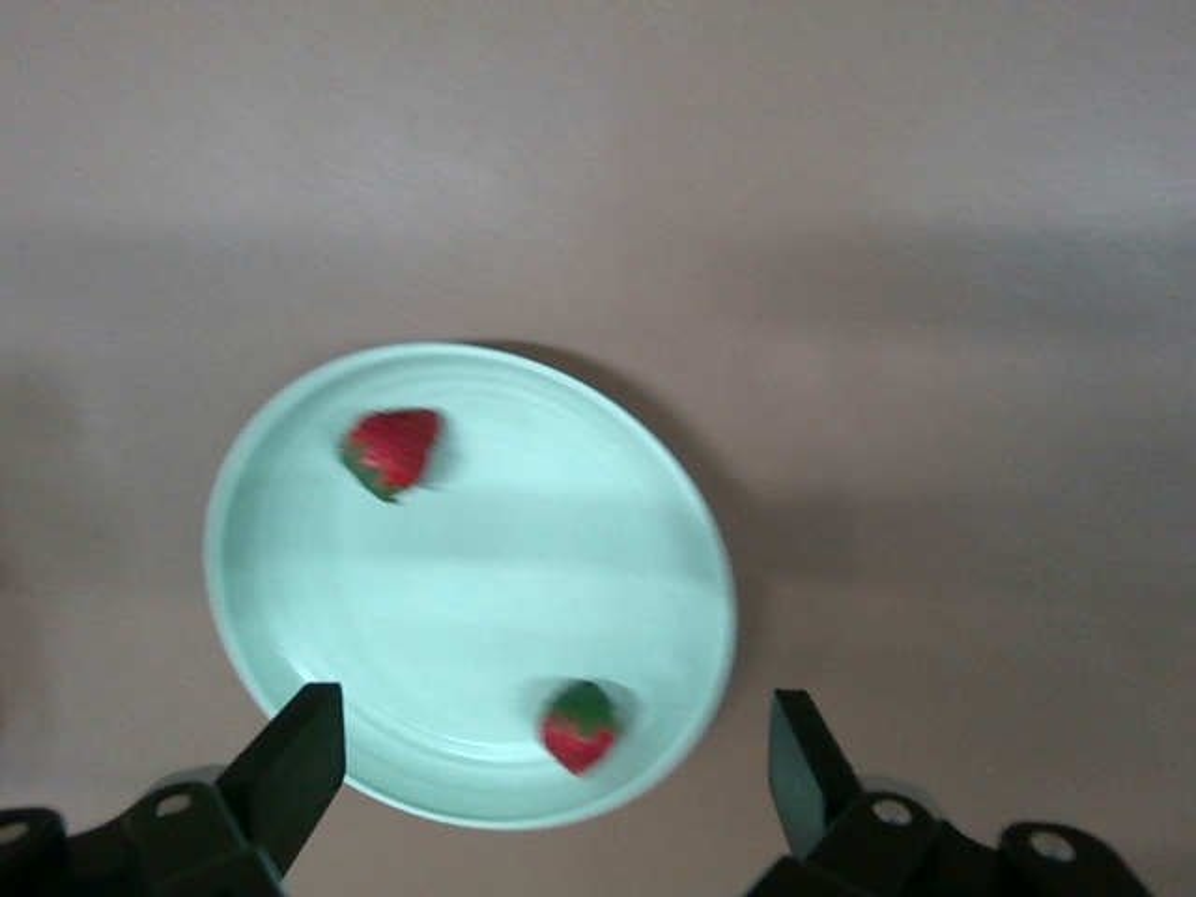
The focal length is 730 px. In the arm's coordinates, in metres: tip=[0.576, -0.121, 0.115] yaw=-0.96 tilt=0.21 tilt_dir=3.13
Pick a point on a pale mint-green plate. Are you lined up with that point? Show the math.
Pale mint-green plate: pixel (554, 555)
Spot straight below the gripper: (613, 543)
Offset right in the image ≈ -0.024 m
Offset up in the image ≈ -0.006 m
Image right, in the arm's axes = (cos(yaw), sin(yaw)) = (cos(-0.96), sin(-0.96)) = (0.574, -0.819)
Image up, in the arm's axes = (-sin(yaw), cos(yaw)) = (0.819, 0.574)
Move = offset right · image right + offset up · image up = -0.024 · (0.574, -0.819) + (-0.006) · (0.819, 0.574) = (-0.019, 0.016) m
Goal = tip + move = (0.576, -0.121) + (-0.019, 0.016) = (0.557, -0.105) m
Length of the move = √((-0.019)² + 0.016²) = 0.025 m
Lined up (within 0.02 m)? 0.025 ≥ 0.02, so no
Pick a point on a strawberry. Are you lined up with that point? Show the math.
Strawberry: pixel (387, 443)
Spot straight below the gripper: (613, 543)
Offset right in the image ≈ -0.075 m
Offset up in the image ≈ 0.044 m
Image right, in the arm's axes = (cos(yaw), sin(yaw)) = (cos(-0.96), sin(-0.96)) = (0.574, -0.819)
Image up, in the arm's axes = (-sin(yaw), cos(yaw)) = (0.819, 0.574)
Move = offset right · image right + offset up · image up = -0.075 · (0.574, -0.819) + 0.044 · (0.819, 0.574) = (-0.007, 0.087) m
Goal = tip + move = (0.576, -0.121) + (-0.007, 0.087) = (0.569, -0.034) m
Length of the move = √((-0.007)² + 0.087²) = 0.087 m
Lined up (within 0.02 m)? 0.087 ≥ 0.02, so no
